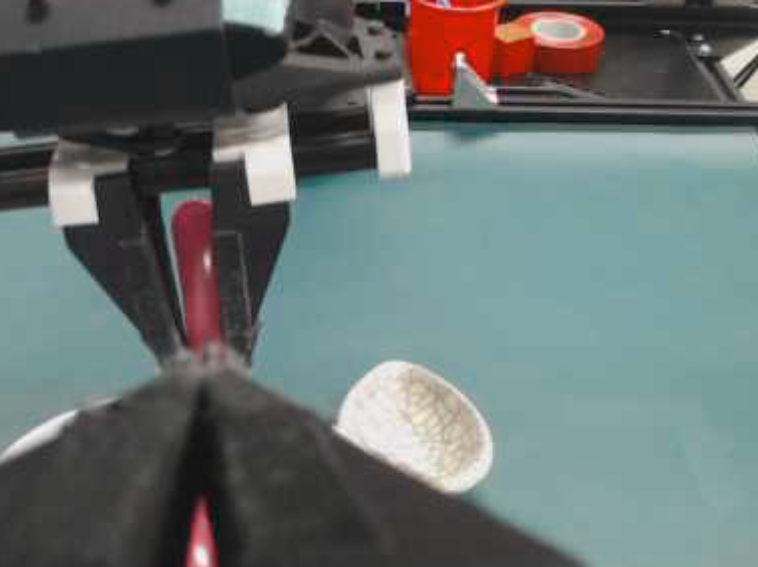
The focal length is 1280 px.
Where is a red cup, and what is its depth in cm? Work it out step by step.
Position in the image: (455, 27)
Opposite edges: (404, 28), (493, 45)
Span in the image = √((493 − 404)² + (45 − 28)²) = 91 px
True span ≈ 5.6 cm
Distance = focal length × true span ÷ span in the image = 1280 × 5.6 ÷ 91 = 78.8 cm
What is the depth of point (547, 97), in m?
0.775
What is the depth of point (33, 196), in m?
0.377
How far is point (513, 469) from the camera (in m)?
0.523
